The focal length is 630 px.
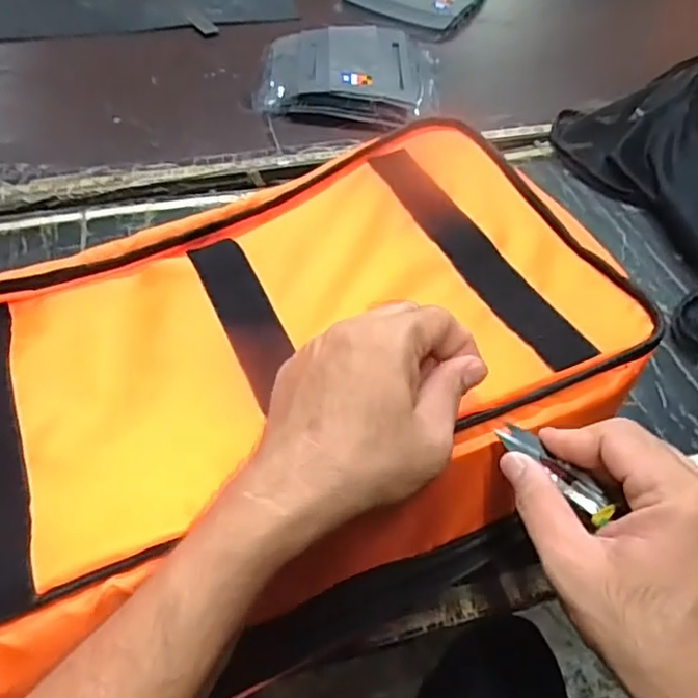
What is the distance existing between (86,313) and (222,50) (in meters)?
0.78

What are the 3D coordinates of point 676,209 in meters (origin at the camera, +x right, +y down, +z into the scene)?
(0.427, -0.182, 0.821)

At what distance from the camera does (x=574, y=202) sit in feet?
2.87

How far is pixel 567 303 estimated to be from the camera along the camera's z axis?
0.43 meters

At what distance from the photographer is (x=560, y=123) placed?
947 mm

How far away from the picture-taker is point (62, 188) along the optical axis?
80.6cm

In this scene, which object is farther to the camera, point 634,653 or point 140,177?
point 140,177

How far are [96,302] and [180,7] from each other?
2.953 feet

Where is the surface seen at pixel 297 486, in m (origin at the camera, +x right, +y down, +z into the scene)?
(-0.021, 0.057, 0.263)

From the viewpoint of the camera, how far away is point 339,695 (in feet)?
3.70

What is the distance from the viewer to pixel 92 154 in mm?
852

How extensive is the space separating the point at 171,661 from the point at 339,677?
3.356 ft

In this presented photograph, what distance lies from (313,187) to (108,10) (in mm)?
853

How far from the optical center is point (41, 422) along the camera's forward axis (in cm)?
36.9

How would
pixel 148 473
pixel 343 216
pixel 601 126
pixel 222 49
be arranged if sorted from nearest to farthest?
pixel 148 473 → pixel 343 216 → pixel 601 126 → pixel 222 49

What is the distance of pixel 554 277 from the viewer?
1.475ft

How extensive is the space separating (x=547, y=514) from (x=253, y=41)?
3.328 feet

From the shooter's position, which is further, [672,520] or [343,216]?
[343,216]

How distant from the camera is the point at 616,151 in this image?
91.4cm

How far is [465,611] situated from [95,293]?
38.1cm

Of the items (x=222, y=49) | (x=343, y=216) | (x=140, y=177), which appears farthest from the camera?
(x=222, y=49)

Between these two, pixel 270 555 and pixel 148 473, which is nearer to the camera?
pixel 270 555

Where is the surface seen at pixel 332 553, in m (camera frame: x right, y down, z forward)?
(-0.009, 0.120, 0.370)
